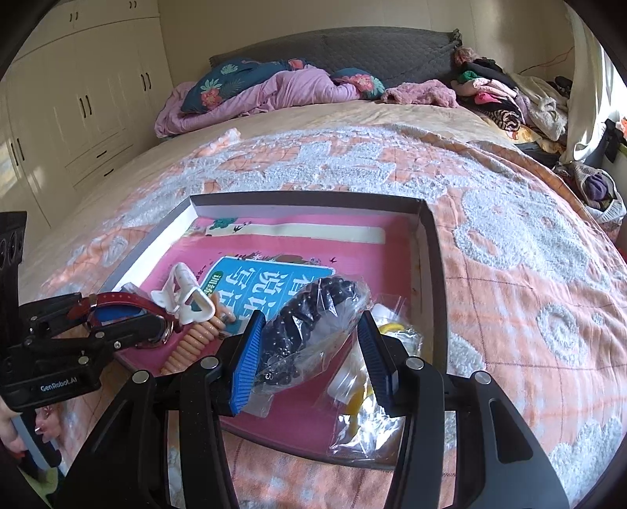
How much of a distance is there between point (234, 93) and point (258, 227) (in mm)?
1322

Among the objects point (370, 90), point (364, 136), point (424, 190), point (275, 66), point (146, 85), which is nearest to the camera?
point (424, 190)

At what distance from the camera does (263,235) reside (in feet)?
0.871

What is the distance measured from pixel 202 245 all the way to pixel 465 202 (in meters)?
0.348

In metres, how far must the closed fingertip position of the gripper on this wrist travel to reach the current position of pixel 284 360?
0.030

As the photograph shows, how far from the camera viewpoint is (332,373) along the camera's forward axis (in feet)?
0.463

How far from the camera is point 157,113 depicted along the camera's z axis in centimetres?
186.9

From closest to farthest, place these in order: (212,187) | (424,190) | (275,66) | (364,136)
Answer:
(424,190) < (212,187) < (364,136) < (275,66)

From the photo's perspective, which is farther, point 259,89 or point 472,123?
point 259,89

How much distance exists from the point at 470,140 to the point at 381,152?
1.069 feet

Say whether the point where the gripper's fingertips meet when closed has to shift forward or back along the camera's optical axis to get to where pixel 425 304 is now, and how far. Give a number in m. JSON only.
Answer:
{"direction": "forward", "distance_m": 0.030}

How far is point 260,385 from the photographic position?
0.110 meters

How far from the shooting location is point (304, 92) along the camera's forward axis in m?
1.118

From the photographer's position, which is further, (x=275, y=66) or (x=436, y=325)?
(x=275, y=66)

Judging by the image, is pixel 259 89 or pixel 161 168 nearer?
pixel 161 168

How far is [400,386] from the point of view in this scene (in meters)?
0.069

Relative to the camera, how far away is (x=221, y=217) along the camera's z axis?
30.7 cm

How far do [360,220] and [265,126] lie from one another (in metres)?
0.779

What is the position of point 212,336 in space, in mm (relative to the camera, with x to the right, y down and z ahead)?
(-75, 60, 165)

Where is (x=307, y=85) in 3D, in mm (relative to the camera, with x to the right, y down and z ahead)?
(-23, -963, 1098)

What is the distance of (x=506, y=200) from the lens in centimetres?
27.3

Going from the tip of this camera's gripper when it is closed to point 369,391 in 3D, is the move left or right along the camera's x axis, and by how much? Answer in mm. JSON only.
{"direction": "right", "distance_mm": 28}

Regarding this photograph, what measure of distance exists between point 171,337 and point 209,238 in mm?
139

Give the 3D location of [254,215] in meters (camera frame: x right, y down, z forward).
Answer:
(-0.070, -0.051, 0.291)

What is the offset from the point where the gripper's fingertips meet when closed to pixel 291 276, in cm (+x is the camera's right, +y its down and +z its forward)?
(-1.8, -1.9, 8.1)

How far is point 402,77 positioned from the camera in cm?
130.2

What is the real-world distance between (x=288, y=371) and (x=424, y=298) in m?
0.116
